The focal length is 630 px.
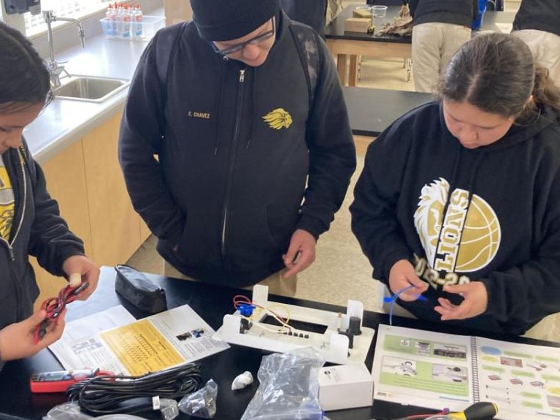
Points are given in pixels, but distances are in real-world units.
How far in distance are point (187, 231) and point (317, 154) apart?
387 mm

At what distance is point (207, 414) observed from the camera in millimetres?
1041

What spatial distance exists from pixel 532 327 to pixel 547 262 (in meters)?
0.26

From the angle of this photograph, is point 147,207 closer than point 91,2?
Yes

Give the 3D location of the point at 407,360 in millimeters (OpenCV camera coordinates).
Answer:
(241, 285, 1221)

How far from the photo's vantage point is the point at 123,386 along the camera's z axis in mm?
1070

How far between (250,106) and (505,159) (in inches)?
22.0

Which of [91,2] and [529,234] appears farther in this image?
[91,2]

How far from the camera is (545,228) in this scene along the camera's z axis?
1.32 meters

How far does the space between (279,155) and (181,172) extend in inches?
9.4

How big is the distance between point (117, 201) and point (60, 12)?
138cm

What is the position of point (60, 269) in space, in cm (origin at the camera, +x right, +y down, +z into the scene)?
(-45, 12, 128)

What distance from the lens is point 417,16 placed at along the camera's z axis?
13.2 ft

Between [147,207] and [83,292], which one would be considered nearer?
[83,292]

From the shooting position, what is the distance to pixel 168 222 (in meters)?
1.54

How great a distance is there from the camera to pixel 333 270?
3.03 metres

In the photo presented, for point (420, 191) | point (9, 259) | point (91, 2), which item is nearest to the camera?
point (9, 259)

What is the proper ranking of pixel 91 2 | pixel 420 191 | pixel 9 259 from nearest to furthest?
pixel 9 259
pixel 420 191
pixel 91 2

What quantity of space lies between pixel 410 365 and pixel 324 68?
2.37 ft

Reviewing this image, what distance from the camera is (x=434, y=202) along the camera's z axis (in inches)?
54.4

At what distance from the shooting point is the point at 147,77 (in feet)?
4.82

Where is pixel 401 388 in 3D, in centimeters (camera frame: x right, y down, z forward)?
(21, 32, 115)

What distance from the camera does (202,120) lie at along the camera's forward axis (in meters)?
1.45
